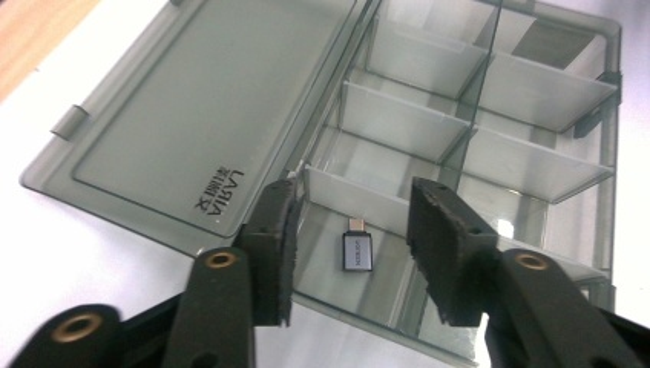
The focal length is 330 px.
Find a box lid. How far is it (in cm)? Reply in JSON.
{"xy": [195, 115], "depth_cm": 19.9}
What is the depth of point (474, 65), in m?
0.181
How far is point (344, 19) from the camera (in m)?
0.229
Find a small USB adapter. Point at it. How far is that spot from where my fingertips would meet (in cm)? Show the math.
Where the fingertips would meet: pixel (353, 206), depth: about 11.4 cm
Small USB adapter: pixel (356, 247), depth: about 16.6 cm
Forward = object depth - fingertip depth = 16.6 - 11.4 = 5.2 cm
Right of the fingertips: about 0.6 cm
Down from the fingertips: about 2.4 cm
Total distance = sqrt(forward^2 + right^2 + down^2) = sqrt(5.2^2 + 0.6^2 + 2.4^2) = 5.8 cm
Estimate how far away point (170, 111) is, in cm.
20.0
